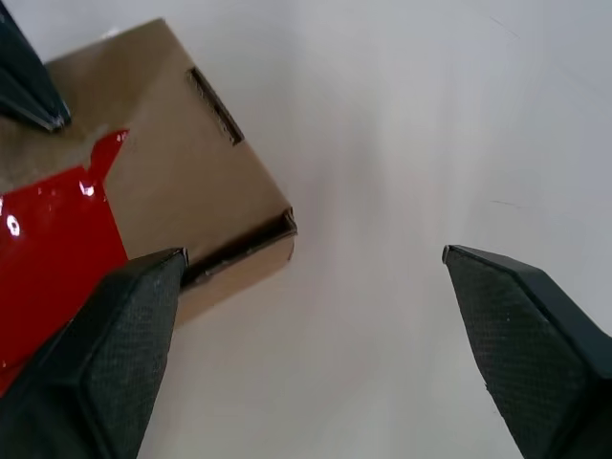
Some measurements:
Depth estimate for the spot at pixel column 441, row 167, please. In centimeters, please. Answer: Approximately 17.9cm
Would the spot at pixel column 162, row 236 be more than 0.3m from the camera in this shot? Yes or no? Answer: No
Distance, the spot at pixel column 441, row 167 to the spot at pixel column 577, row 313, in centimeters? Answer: Approximately 12.4cm
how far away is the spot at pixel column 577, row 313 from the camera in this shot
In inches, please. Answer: Approximately 2.5in
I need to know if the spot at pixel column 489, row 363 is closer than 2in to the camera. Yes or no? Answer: No
